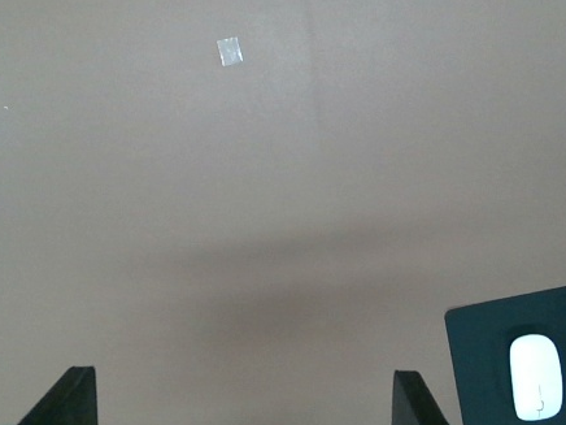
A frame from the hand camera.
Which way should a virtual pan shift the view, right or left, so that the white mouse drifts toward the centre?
Right.

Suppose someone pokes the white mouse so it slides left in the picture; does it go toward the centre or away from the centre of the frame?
Toward the centre.

